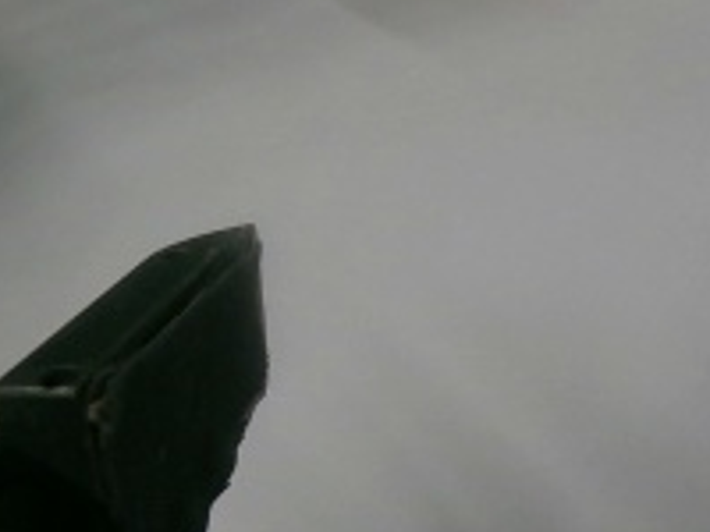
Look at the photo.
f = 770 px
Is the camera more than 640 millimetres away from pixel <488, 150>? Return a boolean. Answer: false
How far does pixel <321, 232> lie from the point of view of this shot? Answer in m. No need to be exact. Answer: 0.26
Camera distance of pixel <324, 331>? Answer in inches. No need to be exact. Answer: 9
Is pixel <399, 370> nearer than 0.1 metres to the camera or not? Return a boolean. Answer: false
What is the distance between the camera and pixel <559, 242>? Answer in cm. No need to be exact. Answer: 23
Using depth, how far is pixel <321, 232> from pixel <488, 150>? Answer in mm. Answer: 65
